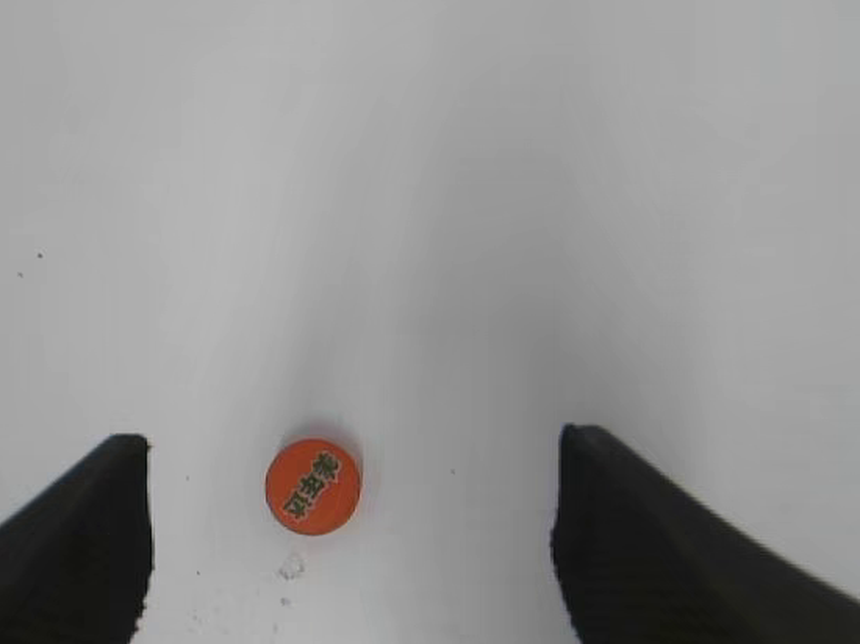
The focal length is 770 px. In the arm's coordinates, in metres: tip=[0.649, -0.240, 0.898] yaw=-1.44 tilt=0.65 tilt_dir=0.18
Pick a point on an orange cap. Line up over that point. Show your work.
Orange cap: at (313, 480)
Going straight down, the gripper lands at: (364, 496)
Gap right in the image ≈ -0.014 m
Gap up in the image ≈ 0.005 m
Image right, in the arm's axes = (cos(yaw), sin(yaw)) = (cos(-1.44), sin(-1.44)) = (0.130, -0.991)
Image up, in the arm's axes = (-sin(yaw), cos(yaw)) = (0.991, 0.130)
Move = gap right · image right + gap up · image up = -0.014 · (0.130, -0.991) + 0.005 · (0.991, 0.130) = (0.003, 0.015) m
Target = tip + move = (0.649, -0.240) + (0.003, 0.015) = (0.652, -0.225) m
Distance to move = √(0.003² + 0.015²) = 0.015 m
Lined up to begin with (within 0.02 m)? 0.015 < 0.02, so yes
